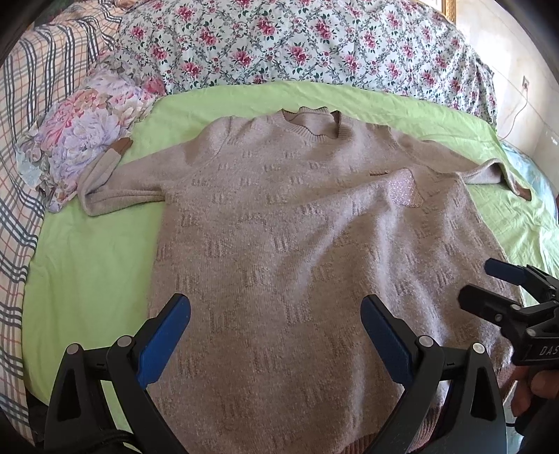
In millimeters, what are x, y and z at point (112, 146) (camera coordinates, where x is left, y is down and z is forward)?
(365, -196, 350)

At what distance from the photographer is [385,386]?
0.409 feet

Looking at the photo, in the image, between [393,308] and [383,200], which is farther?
[383,200]

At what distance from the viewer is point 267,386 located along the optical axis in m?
0.13

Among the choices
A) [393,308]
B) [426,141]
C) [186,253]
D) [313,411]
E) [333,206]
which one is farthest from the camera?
[426,141]

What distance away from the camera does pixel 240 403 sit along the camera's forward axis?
0.406 ft

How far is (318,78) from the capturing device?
0.47m

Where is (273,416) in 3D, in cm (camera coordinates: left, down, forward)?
(0.1, 13.5, 11.8)

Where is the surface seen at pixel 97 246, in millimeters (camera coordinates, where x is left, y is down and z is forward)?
(246, 16, 223)

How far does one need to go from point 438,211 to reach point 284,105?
38.7 cm

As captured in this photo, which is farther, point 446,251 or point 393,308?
point 446,251

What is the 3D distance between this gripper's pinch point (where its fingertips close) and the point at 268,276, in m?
0.06

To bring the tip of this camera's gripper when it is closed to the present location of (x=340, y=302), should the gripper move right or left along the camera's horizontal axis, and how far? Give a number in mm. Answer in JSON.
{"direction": "right", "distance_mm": 57}

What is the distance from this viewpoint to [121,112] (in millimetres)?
385

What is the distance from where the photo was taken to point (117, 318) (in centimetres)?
16.8

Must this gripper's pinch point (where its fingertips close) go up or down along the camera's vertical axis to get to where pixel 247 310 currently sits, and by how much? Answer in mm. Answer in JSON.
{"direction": "down", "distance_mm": 29}

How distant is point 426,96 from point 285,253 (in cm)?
72.7

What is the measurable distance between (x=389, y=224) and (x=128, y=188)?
380 millimetres

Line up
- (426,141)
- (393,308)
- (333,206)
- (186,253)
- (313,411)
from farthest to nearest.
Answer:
1. (426,141)
2. (333,206)
3. (186,253)
4. (393,308)
5. (313,411)

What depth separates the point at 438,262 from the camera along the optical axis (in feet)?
0.67

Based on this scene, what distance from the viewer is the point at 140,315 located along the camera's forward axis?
0.572ft

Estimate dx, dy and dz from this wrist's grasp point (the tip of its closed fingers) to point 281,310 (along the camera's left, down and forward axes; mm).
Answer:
(-5, 29, 44)

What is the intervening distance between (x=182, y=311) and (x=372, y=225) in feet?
0.69

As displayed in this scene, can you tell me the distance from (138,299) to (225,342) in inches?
4.27

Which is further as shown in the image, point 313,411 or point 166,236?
point 166,236

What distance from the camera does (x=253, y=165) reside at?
30.7 cm

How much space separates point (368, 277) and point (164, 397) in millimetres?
208
